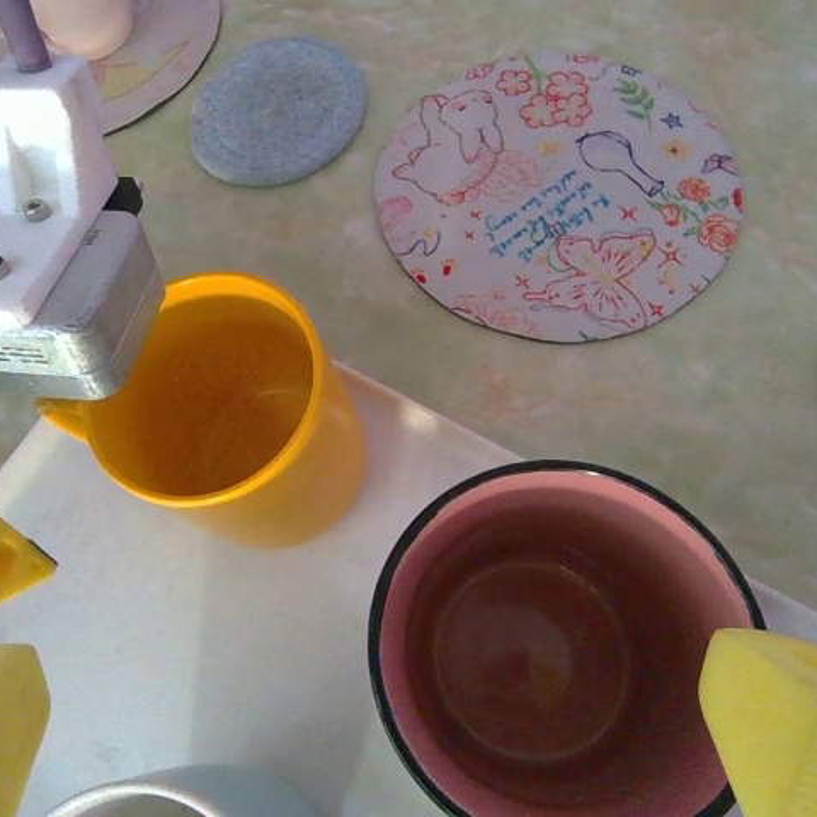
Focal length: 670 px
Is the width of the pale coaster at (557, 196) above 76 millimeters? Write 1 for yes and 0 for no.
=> 1
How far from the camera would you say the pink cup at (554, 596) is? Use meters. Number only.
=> 0.254
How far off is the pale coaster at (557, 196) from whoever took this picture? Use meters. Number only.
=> 0.330
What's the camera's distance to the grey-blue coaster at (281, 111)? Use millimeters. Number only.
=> 379
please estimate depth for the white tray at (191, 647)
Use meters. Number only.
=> 0.277
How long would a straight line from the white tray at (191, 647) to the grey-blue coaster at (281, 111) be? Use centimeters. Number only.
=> 29.1
